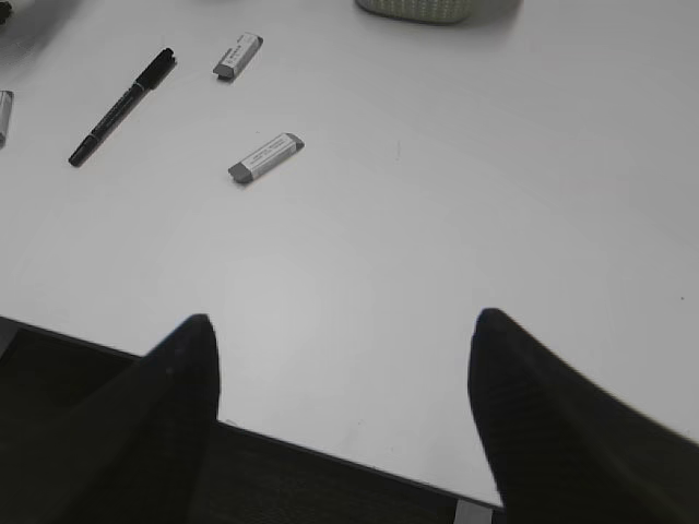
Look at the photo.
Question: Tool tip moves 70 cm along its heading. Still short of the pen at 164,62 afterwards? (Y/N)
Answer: N

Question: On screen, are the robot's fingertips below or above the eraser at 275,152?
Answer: Below

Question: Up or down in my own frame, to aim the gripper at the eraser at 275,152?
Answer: Down

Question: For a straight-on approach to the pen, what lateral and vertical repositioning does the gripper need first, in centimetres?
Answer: Left: 15 cm, then up: 2 cm

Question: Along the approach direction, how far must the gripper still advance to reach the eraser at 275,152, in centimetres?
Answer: 31 cm

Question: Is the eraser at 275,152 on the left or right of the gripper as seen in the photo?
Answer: Left

